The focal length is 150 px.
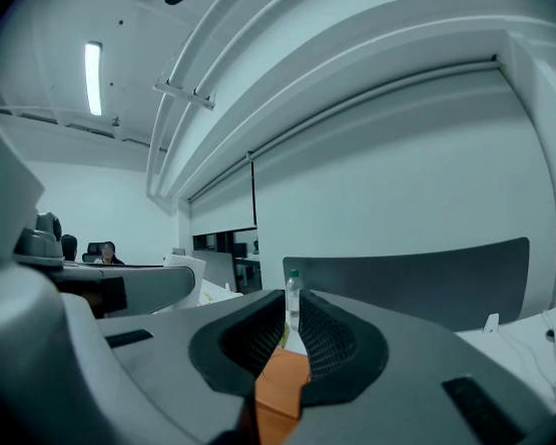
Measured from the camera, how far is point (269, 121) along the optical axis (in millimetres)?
881

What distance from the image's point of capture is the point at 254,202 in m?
1.225

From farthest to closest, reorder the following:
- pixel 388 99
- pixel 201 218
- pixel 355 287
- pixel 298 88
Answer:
pixel 201 218 > pixel 298 88 > pixel 388 99 > pixel 355 287

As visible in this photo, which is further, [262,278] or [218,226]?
[218,226]

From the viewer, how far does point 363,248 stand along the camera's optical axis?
0.651m

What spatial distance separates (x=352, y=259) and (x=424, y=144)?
59.6 centimetres

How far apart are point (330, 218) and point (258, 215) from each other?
0.591 meters

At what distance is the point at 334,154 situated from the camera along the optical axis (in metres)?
0.745

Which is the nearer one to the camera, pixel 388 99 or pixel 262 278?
pixel 388 99

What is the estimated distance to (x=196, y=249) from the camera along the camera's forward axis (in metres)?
2.474

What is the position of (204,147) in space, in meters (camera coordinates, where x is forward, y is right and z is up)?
(1.401, -0.763, 0.759)

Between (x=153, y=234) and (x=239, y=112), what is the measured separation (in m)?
2.954

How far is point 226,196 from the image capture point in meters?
1.562

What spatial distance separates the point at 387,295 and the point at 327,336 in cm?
43.4

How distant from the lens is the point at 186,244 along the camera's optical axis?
94.98 inches

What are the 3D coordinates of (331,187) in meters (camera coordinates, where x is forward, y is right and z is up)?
(0.765, 0.282, 0.185)

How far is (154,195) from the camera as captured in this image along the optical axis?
273.8 centimetres

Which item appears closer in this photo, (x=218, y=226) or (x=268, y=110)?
(x=268, y=110)

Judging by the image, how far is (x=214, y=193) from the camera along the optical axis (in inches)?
70.20

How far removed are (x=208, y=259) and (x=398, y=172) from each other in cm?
135.4

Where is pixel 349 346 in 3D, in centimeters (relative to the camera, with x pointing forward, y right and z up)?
(5.4, 3.1, -5.7)

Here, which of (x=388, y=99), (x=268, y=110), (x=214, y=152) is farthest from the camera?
(x=214, y=152)

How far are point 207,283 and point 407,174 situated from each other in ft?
4.870
